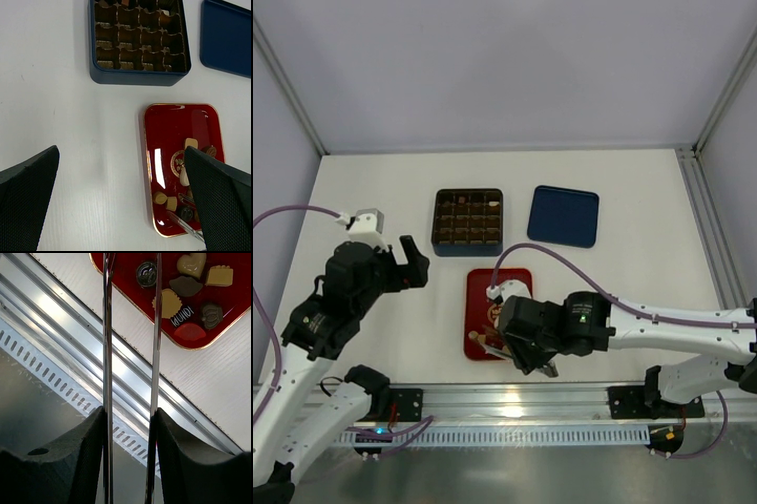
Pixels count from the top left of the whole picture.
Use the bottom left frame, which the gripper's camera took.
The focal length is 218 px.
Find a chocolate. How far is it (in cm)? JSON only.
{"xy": [191, 279], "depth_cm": 21.7}
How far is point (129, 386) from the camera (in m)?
0.296
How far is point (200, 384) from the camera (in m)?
0.276
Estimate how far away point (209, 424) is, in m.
0.298
